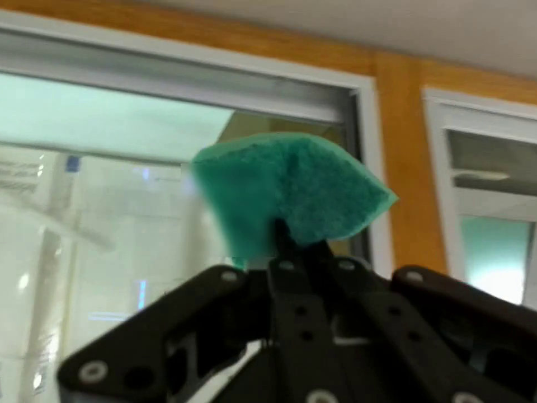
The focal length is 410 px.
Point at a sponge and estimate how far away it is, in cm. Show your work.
Pixel: (297, 184)
Endpoints: (211, 208), (368, 169)
Size in pixels = sqrt((368 - 211)**2 + (208 - 169)**2) = 162 px
Real size ~ 6.0 cm
Distance from the camera = focal length * real size / size in pixels = 410 * 6.0 / 162 = 15.2 cm
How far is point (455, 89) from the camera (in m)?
0.309
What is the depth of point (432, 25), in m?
0.348
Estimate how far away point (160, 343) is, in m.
0.093
